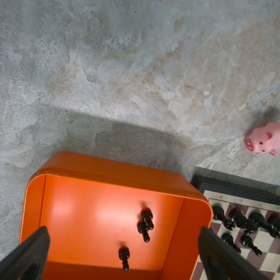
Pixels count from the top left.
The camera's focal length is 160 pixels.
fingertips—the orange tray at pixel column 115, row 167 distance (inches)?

roughly 3.5 in

